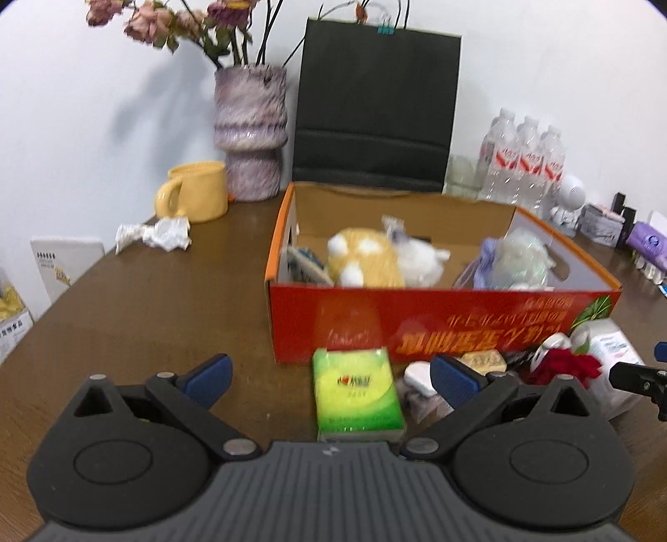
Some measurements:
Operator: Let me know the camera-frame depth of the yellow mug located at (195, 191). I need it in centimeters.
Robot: Looks like 40.9 centimeters.
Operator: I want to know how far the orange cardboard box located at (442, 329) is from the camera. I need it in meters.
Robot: I'd estimate 0.203 meters.
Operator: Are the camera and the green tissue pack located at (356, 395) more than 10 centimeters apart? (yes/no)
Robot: yes
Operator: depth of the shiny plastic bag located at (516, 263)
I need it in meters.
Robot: Somewhere near 0.243 meters.
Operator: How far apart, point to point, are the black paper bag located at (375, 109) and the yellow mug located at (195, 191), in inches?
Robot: It's about 11.9 inches.
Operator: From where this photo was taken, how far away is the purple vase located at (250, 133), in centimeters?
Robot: Around 44.8 centimeters.
